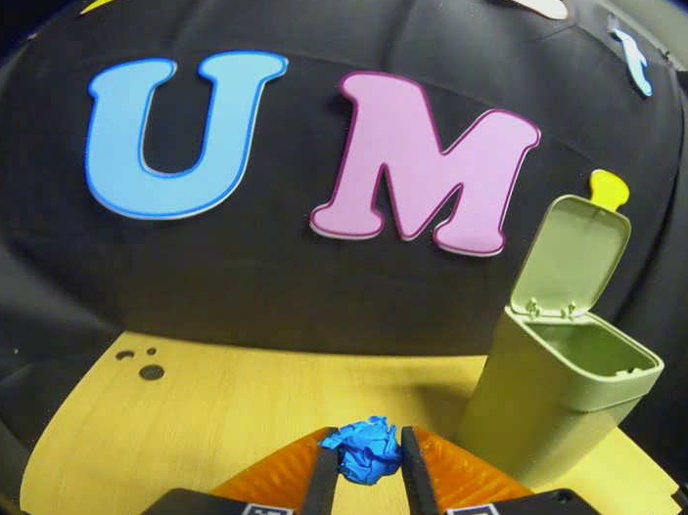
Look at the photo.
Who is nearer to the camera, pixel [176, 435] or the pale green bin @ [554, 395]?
pale green bin @ [554, 395]

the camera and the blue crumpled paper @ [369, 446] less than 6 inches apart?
Yes.

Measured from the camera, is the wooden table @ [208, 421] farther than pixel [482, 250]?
No.

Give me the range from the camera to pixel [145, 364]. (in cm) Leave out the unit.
51

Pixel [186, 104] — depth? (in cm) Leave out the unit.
37

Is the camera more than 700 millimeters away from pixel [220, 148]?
No.

